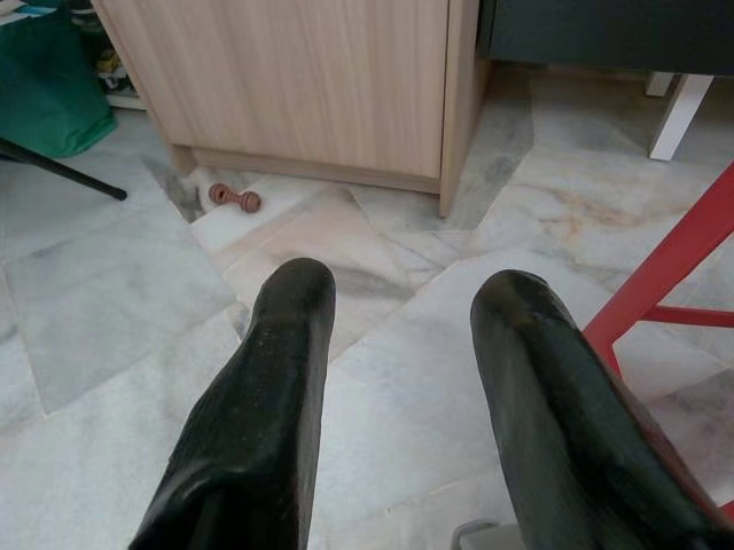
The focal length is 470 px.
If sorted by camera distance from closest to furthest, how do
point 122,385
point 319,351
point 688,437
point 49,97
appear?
point 319,351 < point 688,437 < point 122,385 < point 49,97

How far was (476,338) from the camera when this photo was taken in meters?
0.10

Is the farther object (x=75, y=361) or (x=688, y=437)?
(x=75, y=361)

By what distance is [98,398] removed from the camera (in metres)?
0.69

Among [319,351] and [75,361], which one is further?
[75,361]

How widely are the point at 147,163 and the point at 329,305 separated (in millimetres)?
1089

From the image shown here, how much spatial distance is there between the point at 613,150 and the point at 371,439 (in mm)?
775

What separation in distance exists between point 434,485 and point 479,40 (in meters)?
0.68

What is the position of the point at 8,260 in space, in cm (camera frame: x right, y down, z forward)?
(-69.6, -2.4, 88.2)

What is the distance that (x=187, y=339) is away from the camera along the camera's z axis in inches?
28.99

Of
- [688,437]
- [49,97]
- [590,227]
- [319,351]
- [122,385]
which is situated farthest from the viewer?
[49,97]

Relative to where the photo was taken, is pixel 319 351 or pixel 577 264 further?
pixel 577 264

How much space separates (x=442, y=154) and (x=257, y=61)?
32.6 cm

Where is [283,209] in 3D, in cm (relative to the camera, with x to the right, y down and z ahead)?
(-16.8, -12.6, 90.5)

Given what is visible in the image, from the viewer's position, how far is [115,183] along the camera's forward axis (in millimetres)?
1001

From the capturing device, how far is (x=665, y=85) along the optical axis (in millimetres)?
1047

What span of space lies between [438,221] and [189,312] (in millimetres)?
466

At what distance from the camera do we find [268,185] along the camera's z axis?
0.96 metres

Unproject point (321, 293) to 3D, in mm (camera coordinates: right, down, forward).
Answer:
(-10, 4, 97)

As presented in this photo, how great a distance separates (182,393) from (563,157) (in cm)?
84.0

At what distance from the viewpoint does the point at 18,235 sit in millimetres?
925

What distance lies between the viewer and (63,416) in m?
0.67

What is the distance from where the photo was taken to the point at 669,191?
0.87 m
